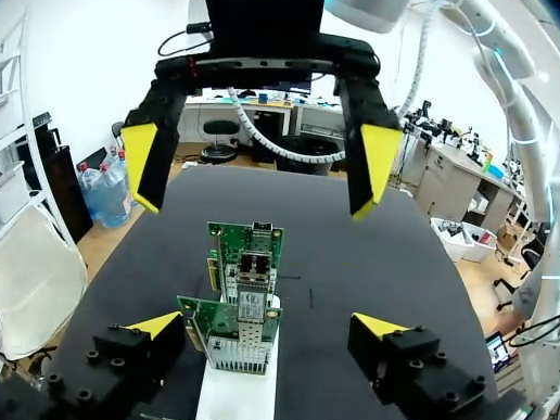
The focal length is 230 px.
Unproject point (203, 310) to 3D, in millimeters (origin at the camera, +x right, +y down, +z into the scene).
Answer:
(-48, 64, 129)

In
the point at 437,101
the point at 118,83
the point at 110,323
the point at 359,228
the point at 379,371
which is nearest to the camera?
the point at 379,371

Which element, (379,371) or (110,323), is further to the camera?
(110,323)

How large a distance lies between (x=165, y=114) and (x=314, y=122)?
2.781m

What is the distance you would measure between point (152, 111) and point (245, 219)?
0.348 meters

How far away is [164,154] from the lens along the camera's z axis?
0.108 meters

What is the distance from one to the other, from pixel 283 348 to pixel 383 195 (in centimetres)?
50.5

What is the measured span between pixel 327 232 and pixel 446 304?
0.904ft

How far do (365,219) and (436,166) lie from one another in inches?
65.97

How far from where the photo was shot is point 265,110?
208.7 cm

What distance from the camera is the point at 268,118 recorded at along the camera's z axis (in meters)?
2.230

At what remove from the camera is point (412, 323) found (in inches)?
10.76

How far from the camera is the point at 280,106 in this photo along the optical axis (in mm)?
2059

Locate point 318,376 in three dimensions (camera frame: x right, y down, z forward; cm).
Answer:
(4.8, 18.9, 21.0)

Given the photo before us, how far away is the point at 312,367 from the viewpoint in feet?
0.721

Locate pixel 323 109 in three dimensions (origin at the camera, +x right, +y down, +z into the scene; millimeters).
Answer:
(470, -1071, 2222)

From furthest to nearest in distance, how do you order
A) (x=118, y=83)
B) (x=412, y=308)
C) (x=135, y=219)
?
(x=118, y=83), (x=135, y=219), (x=412, y=308)

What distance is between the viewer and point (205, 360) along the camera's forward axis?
0.694 feet

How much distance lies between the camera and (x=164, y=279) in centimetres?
30.0

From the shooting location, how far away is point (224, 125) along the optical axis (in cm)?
192.5

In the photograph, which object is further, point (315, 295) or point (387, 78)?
point (387, 78)

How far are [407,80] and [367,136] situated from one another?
3122 mm

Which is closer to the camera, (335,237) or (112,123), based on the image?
(335,237)
